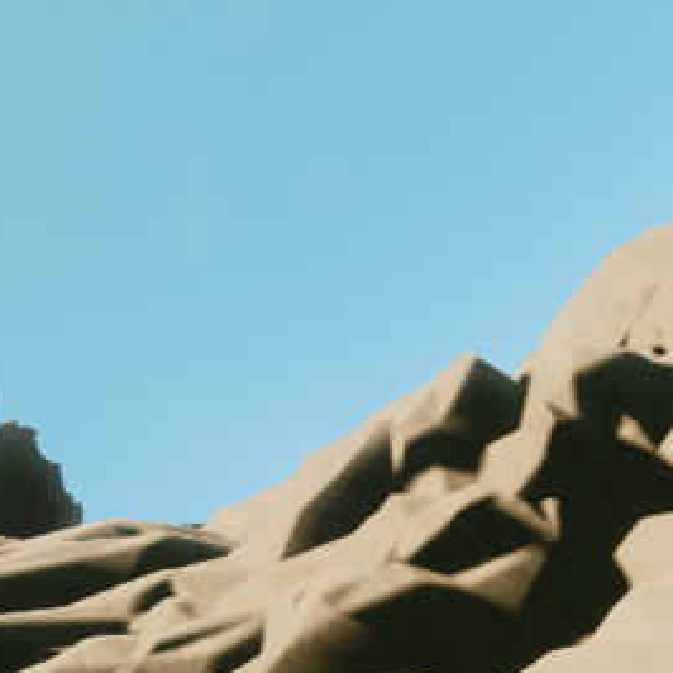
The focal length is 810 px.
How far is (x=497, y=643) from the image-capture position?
10536mm

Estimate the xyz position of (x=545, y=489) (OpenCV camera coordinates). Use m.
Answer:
(3.25, 2.31, 12.18)

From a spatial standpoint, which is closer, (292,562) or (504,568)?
(504,568)

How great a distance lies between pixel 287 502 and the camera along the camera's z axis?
13.6 m

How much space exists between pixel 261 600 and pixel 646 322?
9.91 metres

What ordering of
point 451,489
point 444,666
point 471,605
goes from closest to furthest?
point 444,666 → point 471,605 → point 451,489

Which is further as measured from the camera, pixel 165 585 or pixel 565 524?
pixel 165 585

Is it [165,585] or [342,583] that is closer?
[342,583]

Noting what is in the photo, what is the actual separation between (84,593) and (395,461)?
5.41 metres

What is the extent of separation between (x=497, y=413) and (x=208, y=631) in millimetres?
5369

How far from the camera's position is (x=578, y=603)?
11.1 metres

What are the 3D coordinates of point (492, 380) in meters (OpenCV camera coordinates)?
(2.74, 0.74, 13.63)

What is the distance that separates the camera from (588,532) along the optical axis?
1184 cm

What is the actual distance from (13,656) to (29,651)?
17 centimetres

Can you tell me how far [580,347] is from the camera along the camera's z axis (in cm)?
1318

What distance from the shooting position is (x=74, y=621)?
492 inches

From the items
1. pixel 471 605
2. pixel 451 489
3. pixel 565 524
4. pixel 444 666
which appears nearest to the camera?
pixel 444 666

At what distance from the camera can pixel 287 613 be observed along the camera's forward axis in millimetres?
10735

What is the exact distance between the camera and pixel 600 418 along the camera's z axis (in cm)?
1262

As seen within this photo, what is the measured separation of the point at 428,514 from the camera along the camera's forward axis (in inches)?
477

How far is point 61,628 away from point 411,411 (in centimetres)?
575

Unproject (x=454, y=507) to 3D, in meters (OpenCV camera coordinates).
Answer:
(1.82, 2.46, 11.92)

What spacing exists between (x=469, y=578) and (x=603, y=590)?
2.00 meters
